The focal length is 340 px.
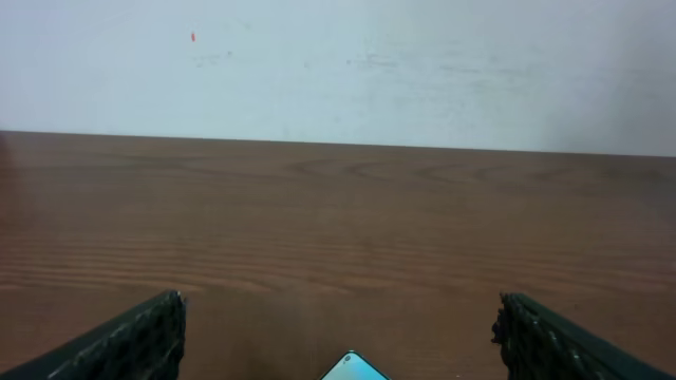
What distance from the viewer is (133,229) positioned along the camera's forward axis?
38.0 centimetres

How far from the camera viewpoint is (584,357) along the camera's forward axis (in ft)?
0.210

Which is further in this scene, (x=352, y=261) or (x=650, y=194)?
(x=650, y=194)

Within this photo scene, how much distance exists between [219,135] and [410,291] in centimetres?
44.4

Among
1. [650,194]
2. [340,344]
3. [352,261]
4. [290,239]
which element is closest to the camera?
[340,344]

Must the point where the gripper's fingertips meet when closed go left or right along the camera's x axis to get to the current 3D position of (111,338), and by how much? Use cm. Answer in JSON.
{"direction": "left", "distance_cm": 4.4}

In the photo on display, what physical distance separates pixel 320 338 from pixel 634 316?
0.964 ft

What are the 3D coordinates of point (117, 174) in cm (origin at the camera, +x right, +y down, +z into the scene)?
(-31.6, -2.3, 48.2)

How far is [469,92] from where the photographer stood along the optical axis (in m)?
0.595

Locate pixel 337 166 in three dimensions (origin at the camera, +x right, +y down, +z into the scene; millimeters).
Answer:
(-5, -39, 544)

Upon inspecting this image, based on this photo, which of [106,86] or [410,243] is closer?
[410,243]

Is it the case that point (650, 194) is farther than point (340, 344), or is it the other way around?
point (650, 194)

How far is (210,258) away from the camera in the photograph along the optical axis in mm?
348

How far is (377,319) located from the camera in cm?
29.7

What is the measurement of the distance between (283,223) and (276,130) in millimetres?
253

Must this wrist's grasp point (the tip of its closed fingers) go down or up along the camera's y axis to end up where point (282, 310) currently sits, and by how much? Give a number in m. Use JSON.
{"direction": "down", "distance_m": 0.071}

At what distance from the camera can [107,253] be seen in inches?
13.50

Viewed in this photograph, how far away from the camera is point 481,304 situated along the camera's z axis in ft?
1.045

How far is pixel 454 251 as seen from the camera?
15.07 inches

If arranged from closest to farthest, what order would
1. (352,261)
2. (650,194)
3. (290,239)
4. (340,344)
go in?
(340,344) → (352,261) → (290,239) → (650,194)

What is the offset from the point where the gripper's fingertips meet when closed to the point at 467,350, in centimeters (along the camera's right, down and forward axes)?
(10.3, 9.6, 18.1)

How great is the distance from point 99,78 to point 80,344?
63.6 cm

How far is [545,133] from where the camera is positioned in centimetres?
64.3

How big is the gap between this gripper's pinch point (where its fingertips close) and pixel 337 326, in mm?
209

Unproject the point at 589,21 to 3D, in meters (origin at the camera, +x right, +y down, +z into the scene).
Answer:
(0.403, -0.274, 0.550)

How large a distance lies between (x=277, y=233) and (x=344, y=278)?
0.099 m

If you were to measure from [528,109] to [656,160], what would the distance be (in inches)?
11.42
